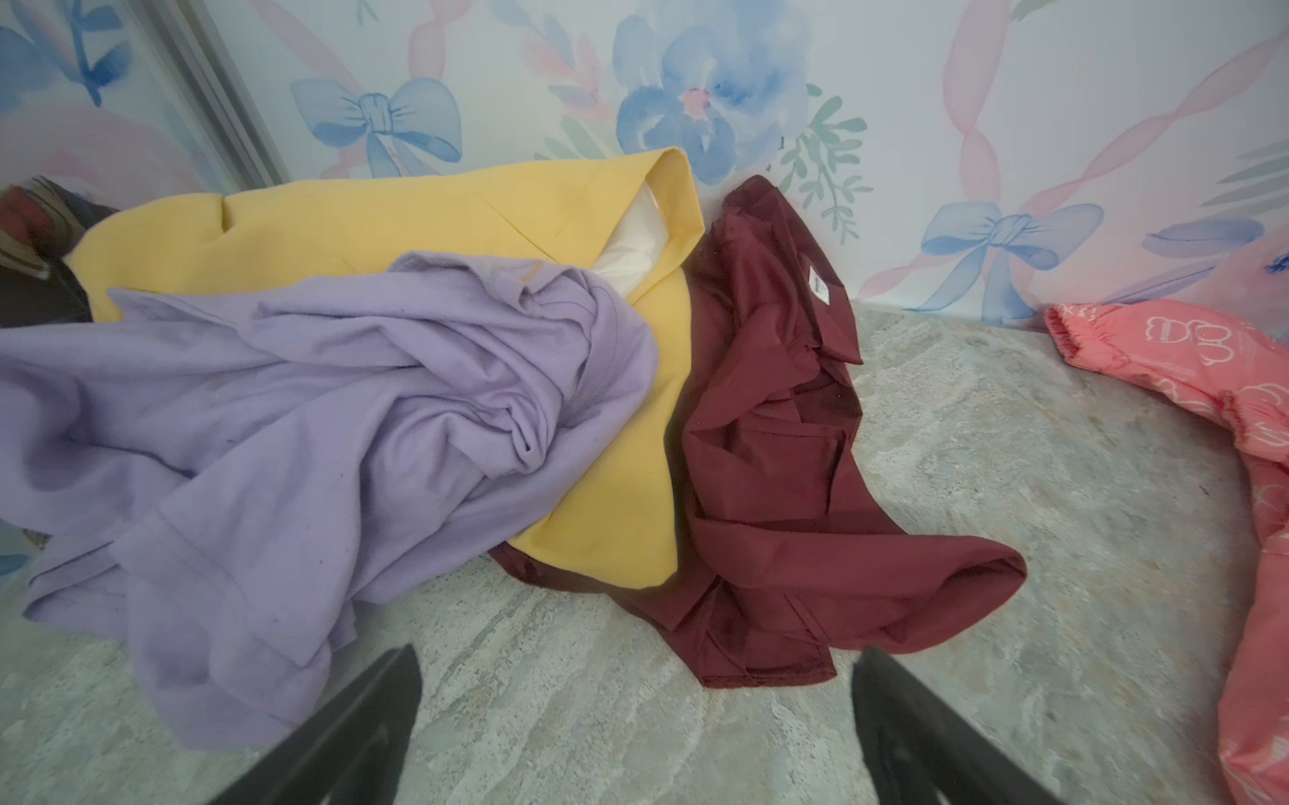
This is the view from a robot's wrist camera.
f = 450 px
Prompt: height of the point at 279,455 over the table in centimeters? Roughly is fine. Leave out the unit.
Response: 8

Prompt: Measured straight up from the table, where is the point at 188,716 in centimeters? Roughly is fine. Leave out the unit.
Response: 3

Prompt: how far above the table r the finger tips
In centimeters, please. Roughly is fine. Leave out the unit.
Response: 18

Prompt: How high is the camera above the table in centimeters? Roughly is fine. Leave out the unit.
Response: 28

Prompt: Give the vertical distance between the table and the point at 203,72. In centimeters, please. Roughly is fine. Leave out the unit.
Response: 12

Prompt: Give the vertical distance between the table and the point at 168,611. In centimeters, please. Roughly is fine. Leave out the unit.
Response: 4

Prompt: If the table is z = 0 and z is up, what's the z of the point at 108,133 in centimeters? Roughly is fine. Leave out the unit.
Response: 10

